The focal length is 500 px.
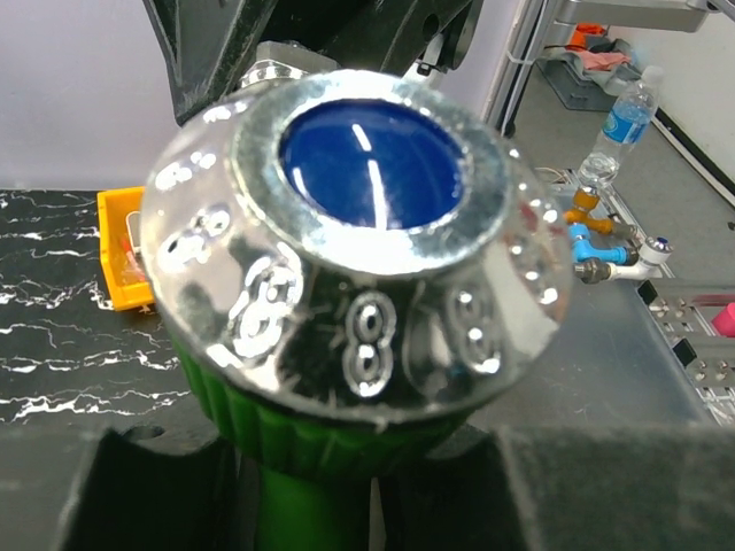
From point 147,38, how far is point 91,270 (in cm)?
33.5

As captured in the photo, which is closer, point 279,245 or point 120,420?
point 279,245

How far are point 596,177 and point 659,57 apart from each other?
8.026 ft

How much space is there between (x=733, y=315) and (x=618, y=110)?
375 millimetres

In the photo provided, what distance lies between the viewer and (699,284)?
81.3 centimetres

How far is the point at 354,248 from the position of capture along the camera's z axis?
3.7 cm

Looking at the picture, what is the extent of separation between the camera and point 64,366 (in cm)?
56.9

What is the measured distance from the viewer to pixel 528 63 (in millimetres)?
741

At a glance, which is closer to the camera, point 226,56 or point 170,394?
point 226,56

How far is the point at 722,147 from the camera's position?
8.210 ft

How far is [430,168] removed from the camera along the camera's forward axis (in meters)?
0.04

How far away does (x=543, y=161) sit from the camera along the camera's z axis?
7.971ft

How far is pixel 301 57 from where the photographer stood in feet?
0.42

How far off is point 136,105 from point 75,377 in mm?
419

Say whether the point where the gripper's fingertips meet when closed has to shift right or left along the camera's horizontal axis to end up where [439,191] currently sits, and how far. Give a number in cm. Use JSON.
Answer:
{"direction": "right", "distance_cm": 2.3}

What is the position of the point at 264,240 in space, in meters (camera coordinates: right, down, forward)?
(-0.008, -0.003, 0.036)

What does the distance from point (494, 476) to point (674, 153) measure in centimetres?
309.5

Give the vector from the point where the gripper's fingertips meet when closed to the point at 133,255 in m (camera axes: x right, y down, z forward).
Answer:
(-0.318, -0.048, 0.534)

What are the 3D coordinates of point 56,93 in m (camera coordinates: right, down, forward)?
(-0.464, -0.273, 0.698)

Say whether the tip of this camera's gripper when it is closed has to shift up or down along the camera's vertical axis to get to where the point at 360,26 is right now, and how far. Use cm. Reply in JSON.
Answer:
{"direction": "up", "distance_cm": 10.2}

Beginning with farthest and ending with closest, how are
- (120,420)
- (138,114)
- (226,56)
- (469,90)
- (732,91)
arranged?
(732,91) > (469,90) > (138,114) > (120,420) > (226,56)

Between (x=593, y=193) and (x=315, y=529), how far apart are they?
88.1 centimetres

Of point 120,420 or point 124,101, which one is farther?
point 124,101

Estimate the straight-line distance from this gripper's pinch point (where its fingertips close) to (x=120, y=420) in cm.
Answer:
49.2

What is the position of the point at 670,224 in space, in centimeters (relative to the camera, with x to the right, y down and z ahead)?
(126.9, -21.5, 220.8)

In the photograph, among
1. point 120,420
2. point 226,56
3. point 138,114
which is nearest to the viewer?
point 226,56

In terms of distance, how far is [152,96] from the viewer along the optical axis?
0.72 metres
